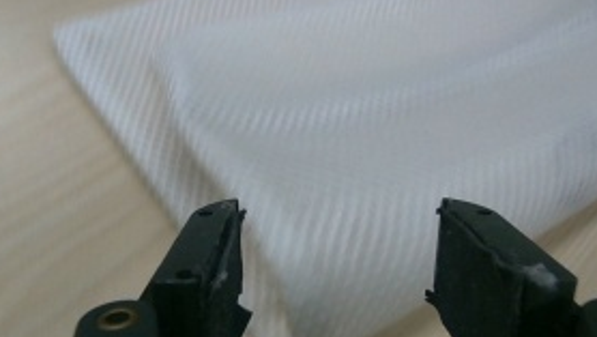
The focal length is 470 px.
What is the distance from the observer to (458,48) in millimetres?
252

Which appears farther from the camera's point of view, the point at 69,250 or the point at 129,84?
the point at 129,84

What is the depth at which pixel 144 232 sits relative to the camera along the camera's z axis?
17.5cm

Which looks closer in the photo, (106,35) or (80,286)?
(80,286)

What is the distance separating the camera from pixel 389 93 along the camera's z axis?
0.222m

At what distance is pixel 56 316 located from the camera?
0.152 metres

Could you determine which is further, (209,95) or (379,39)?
(379,39)

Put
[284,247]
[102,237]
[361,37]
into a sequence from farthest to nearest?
[361,37], [102,237], [284,247]

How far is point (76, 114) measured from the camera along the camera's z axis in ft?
0.672

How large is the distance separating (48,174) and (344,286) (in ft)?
0.410

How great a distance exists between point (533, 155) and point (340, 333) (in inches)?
4.36

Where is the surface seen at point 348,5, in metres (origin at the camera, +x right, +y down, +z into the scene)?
(0.028, -0.091, 0.268)

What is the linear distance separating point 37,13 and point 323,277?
0.203 metres

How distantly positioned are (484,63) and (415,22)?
45 mm

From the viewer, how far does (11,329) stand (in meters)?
0.148

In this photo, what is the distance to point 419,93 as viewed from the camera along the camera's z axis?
0.224m

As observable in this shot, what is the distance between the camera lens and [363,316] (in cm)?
15.1

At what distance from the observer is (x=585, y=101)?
0.223m

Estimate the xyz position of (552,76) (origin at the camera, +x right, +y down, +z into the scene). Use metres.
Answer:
(0.130, -0.047, 0.239)

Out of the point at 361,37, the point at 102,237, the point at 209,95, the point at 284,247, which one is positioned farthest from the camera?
the point at 361,37

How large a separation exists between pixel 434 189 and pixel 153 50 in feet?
0.493

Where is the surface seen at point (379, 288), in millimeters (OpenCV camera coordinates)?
(26, 40, 150)

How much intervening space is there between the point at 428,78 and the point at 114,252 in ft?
0.538
